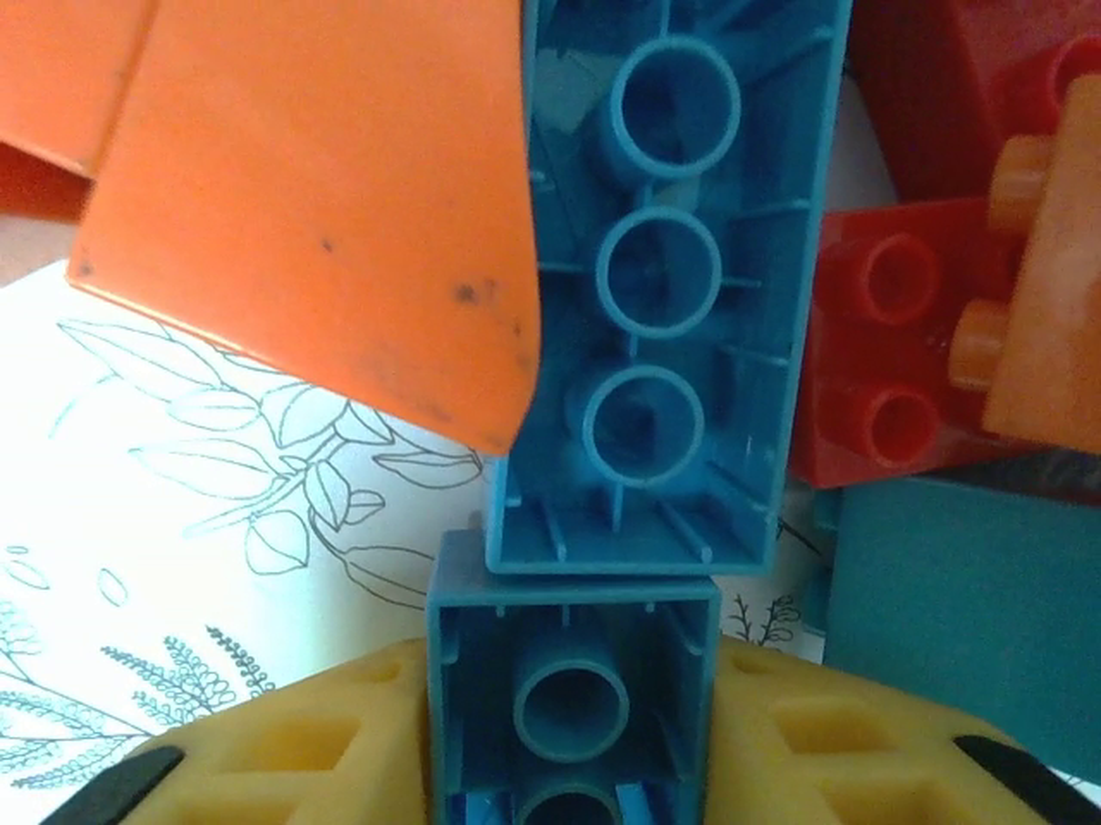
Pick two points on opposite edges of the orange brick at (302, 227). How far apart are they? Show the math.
Real size ≈ 3.5 cm
Endpoints: (79, 227), (532, 227)
Apparent size = 532 - 79 = 453 px
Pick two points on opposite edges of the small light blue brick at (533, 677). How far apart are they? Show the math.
Real size ≈ 3.2 cm
Endpoints: (429, 677), (714, 677)
Apparent size = 714 - 429 = 285 px
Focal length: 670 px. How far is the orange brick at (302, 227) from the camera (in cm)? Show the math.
Depth = focal length × real size / apparent size = 670 × 3.5 / 453 = 5.2 cm
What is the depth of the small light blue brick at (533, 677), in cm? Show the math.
Depth = focal length × real size / apparent size = 670 × 3.2 / 285 = 7.5 cm
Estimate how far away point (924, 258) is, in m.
0.070
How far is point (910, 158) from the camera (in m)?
0.087
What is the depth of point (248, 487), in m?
0.088
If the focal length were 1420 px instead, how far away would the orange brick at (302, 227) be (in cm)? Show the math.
Depth = focal length × real size / apparent size = 1420 × 3.5 / 453 = 11.0 cm
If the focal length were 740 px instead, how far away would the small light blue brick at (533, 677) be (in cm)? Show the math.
Depth = focal length × real size / apparent size = 740 × 3.2 / 285 = 8.3 cm
